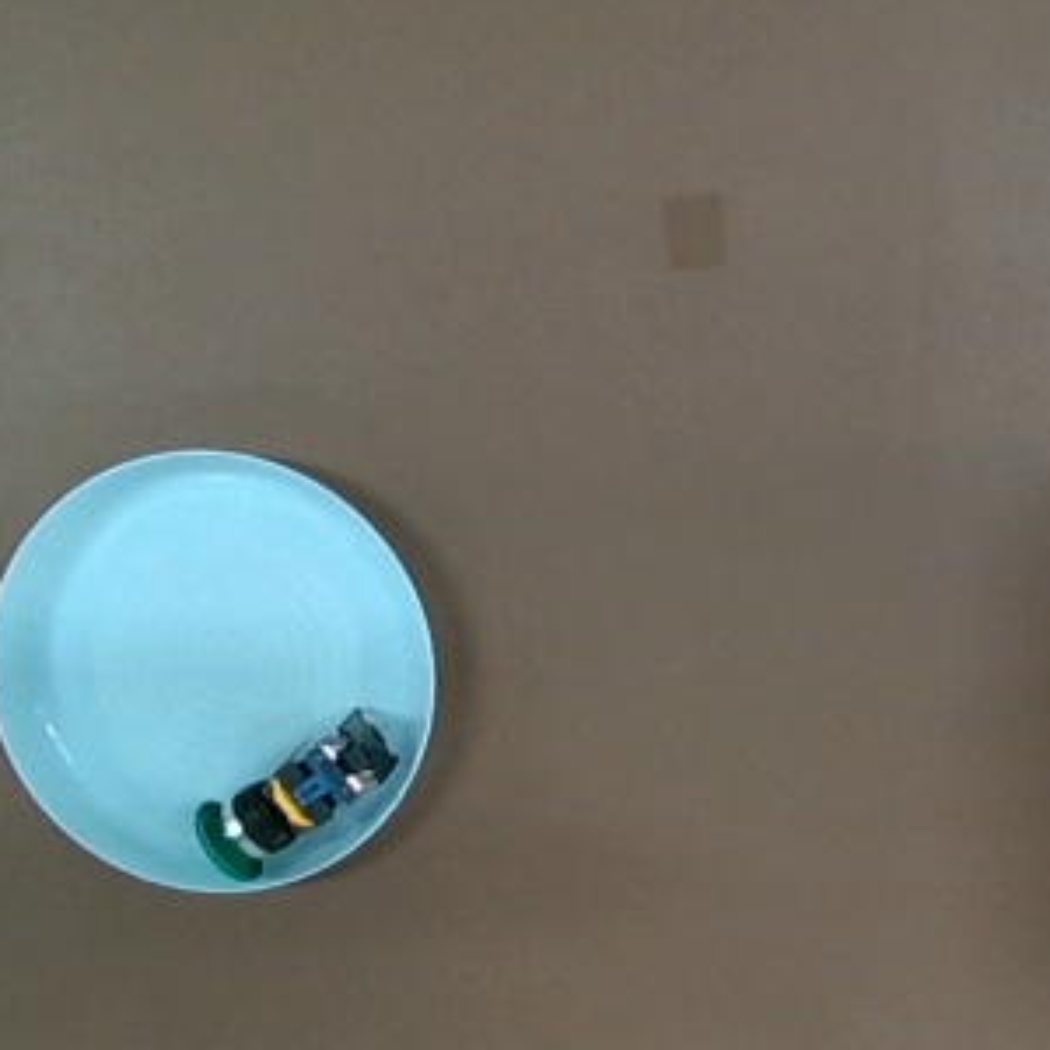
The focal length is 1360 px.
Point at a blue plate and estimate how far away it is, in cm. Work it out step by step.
Position in the image: (201, 610)
Edge pixels: (210, 453), (210, 890)
Size in the image = 890 - 453 = 437 px
Actual size ≈ 18.3 cm
Depth = focal length × actual size / size in the image = 1360 × 18.3 / 437 = 57.0 cm
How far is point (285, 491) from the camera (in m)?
0.56
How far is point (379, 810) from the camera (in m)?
0.56
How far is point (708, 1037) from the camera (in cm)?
59.4
